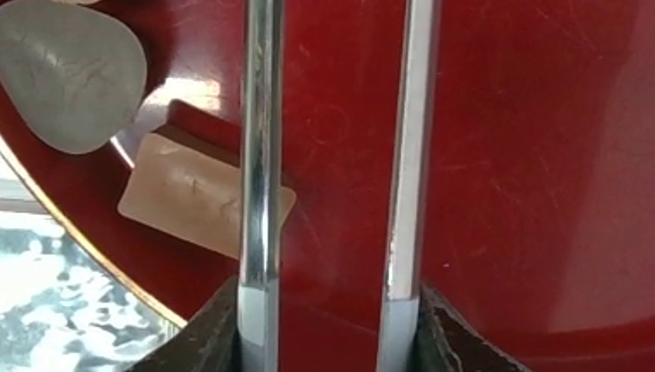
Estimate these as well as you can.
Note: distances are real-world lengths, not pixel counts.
From pixel 56,274 to pixel 441,348 it is 13 cm.
Between pixel 470,353 and pixel 377,4, the one closer to the camera is pixel 470,353.
The distance separating pixel 517,227 and pixel 12,301 is roughly 13 cm.
Of pixel 12,301 and pixel 441,348, the one in front from the camera's view is pixel 441,348.
The depth of pixel 56,274 is 19 cm.
Measured from the camera, pixel 171,211 is 17 cm away.
Seen from the camera, pixel 517,227 lies at a depth of 19 cm.
